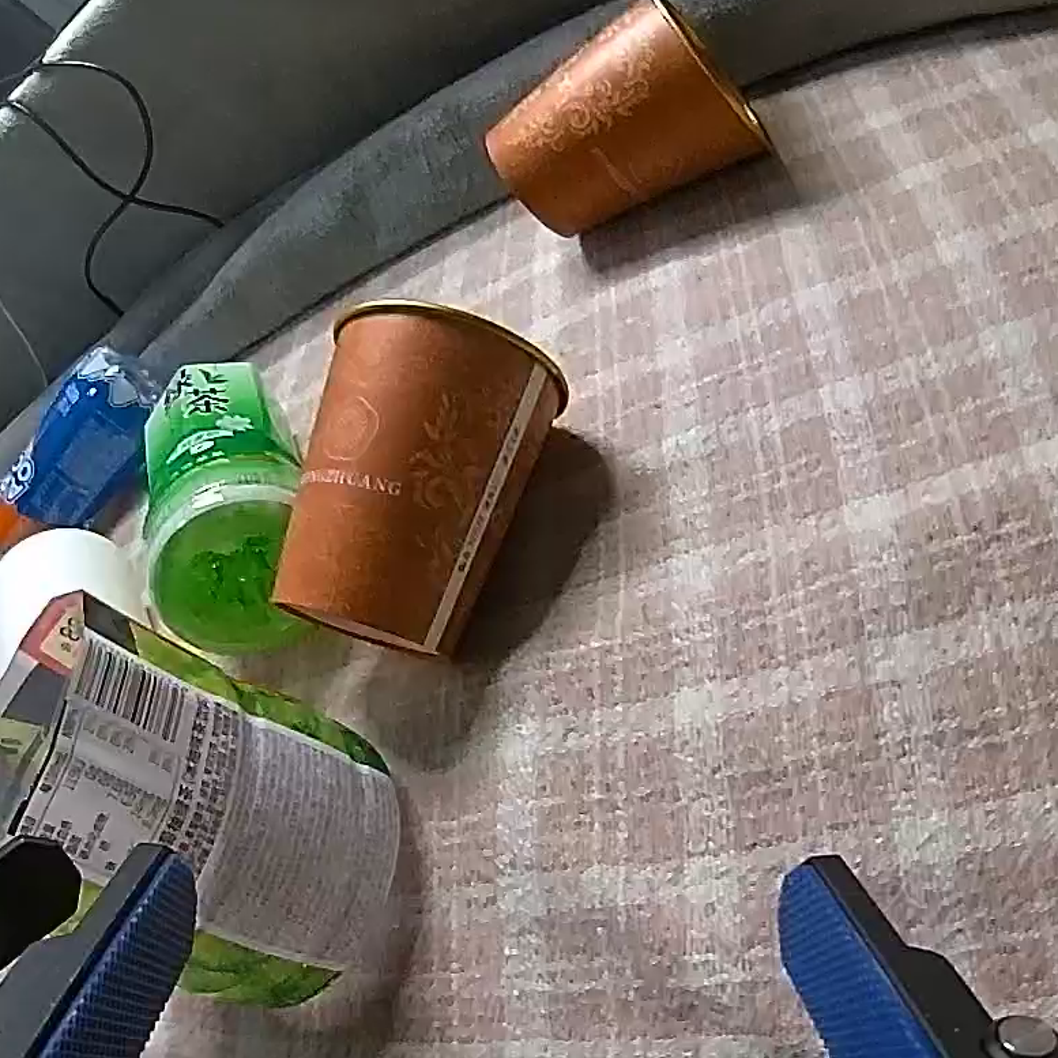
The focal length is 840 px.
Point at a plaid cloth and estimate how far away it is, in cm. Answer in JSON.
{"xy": [1046, 503], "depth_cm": 15.0}
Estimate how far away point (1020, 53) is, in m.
0.196
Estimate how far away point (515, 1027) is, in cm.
17.6
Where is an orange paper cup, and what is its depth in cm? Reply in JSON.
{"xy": [433, 417], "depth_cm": 20.7}
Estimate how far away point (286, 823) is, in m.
0.184
